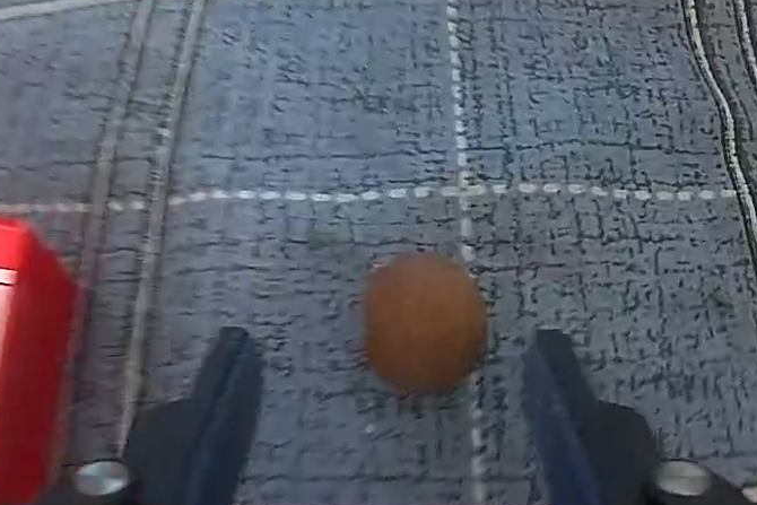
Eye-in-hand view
Q1. Hey, how wide's the brown round fruit at (x=421, y=299) in millimeters? Roughly is fine.
A1. About 22 millimetres across.

